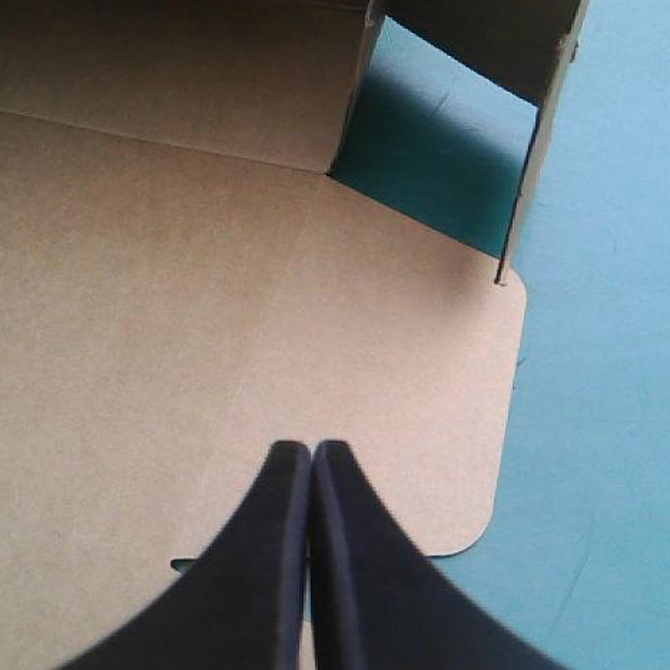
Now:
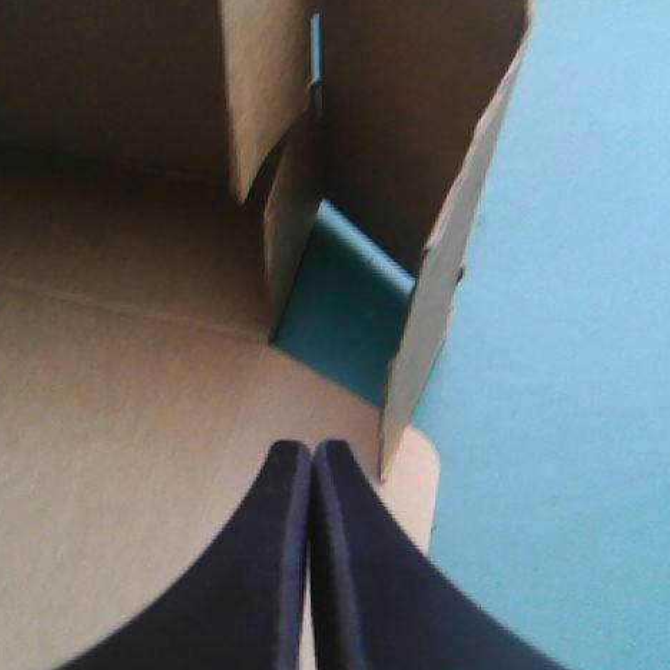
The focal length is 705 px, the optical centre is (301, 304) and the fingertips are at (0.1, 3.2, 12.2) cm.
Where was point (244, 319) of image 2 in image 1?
[303, 150]
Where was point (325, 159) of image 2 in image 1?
out of view
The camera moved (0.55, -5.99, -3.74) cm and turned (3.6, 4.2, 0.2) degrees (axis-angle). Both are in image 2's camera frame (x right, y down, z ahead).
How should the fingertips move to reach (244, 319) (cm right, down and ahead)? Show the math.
Match in image 1: (303, 150)
Lens distortion: small
Without the rotation = (303, 150) rotated by (-3.6, -4.2, -0.2) degrees = (251, 196)
Disparity in y = 196 - 319 = -123 px
Pixels from centre = 196 - 304 = -108 px
Depth = (focal length · move down - pixels from centre · move ahead) / disparity = (705 · (-5.99) - (-108) · (-3.74)) / (-123) = (-4222.95 - 403.92) / (-123) = -4626.87 / (-123) = 37.6 cm
Right of the camera = (x - centre x) · depth / focal length = (244 - 301) · 37.6 / 705 = -3.0 cm
Down from the camera = (y - centre y) · depth / focal length = (319 - 304) · 37.6 / 705 = 0.8 cm
Offset = (right, down, depth) - fingertips = (-3.0, 0.8, 37.6) - (0.1, 3.2, 12.2) = (-3.1, -2.4, 25.4) cm
Is that point where the fingertips would close? no
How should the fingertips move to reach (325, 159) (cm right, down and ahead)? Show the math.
Match in image 1: out of view, so can't triangulate
Estimated depth ≈ 36.9 cm
Right of the camera = (x - centre x) · depth / focal length = (325 - 301) · 36.9 / 705 = 1.3 cm
Down from the camera = (y - centre y) · depth / focal length = (159 - 304) · 36.9 / 705 = -7.6 cm
Offset = (right, down, depth) - fingertips = (1.3, -7.6, 36.9) - (0.1, 3.2, 12.2) = (1.2, -10.8, 24.7) cm
Is that point where the fingertips would close? no
